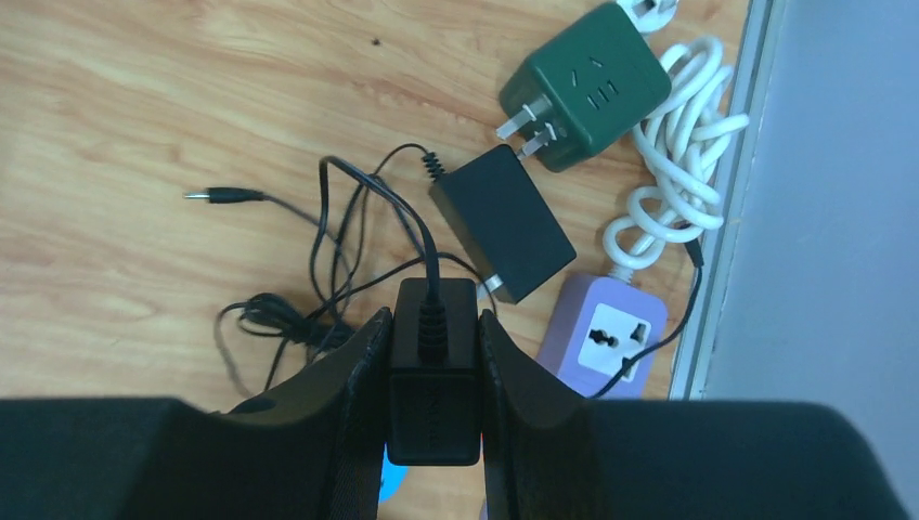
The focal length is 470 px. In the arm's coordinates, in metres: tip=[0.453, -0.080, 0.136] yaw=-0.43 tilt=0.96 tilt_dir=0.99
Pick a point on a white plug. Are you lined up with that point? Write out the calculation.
White plug: pixel (649, 24)
Where the gripper would land if it went straight down: (436, 318)
Error right in the picture ~ 0.115 m
Error up in the picture ~ 0.142 m
Picture right, in the arm's axes = (cos(yaw), sin(yaw)) = (cos(-0.43), sin(-0.43)) = (0.909, -0.417)
Picture up, in the arm's axes = (-sin(yaw), cos(yaw)) = (0.417, 0.909)
Move = error right * picture right + error up * picture up = 0.115 * (0.909, -0.417) + 0.142 * (0.417, 0.909) = (0.164, 0.081) m
Target = tip + move = (0.453, -0.080) + (0.164, 0.081) = (0.617, 0.001) m
Distance to move = sqrt(0.164**2 + 0.081**2) = 0.183 m
Lined up (within 0.02 m)? 0.183 >= 0.02, so no
